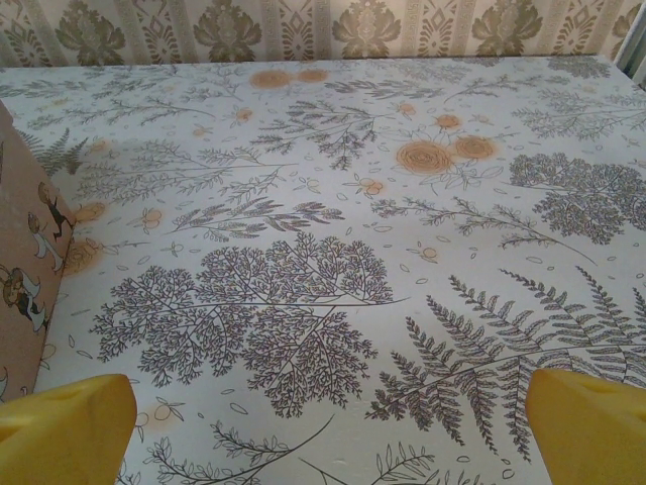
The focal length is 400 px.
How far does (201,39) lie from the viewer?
403 mm

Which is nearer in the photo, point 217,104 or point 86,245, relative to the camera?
point 86,245

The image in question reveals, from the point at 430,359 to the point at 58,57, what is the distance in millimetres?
479

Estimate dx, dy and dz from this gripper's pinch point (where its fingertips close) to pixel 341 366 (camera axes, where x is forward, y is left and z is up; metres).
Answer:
(0.091, -0.006, -0.022)

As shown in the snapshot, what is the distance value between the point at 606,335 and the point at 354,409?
12.9cm

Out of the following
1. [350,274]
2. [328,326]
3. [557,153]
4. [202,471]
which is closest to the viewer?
[202,471]

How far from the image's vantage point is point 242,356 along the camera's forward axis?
18.8 cm

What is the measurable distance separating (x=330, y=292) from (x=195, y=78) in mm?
287

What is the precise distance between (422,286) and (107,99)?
0.333 m

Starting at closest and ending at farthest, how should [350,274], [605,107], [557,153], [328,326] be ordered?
1. [328,326]
2. [350,274]
3. [557,153]
4. [605,107]

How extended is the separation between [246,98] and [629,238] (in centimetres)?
31.0

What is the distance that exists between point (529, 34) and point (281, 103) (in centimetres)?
27.1

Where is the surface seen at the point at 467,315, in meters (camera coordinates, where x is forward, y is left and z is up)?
(0.201, -0.072, -0.038)

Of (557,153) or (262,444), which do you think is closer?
(262,444)

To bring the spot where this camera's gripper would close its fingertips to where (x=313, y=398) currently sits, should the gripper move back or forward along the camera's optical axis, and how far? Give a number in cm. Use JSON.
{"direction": "forward", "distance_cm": 8.1}

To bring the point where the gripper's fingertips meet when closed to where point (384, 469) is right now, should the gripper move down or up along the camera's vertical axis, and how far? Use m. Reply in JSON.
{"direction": "down", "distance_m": 0.054}

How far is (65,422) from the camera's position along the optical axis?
0.233 feet

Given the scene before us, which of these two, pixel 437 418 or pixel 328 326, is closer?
pixel 437 418

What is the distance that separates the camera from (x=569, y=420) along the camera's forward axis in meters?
0.079

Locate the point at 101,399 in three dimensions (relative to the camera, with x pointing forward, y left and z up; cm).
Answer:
(8.2, 4.7, -3.3)

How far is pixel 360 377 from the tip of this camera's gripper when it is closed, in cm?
9.2

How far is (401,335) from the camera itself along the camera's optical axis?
19.4cm

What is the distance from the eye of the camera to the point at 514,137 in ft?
1.008

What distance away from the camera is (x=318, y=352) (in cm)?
18.9

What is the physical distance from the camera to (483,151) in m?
0.296

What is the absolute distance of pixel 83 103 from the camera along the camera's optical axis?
1.170 ft

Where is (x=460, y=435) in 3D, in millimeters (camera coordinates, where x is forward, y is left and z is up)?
(162, -56, -80)
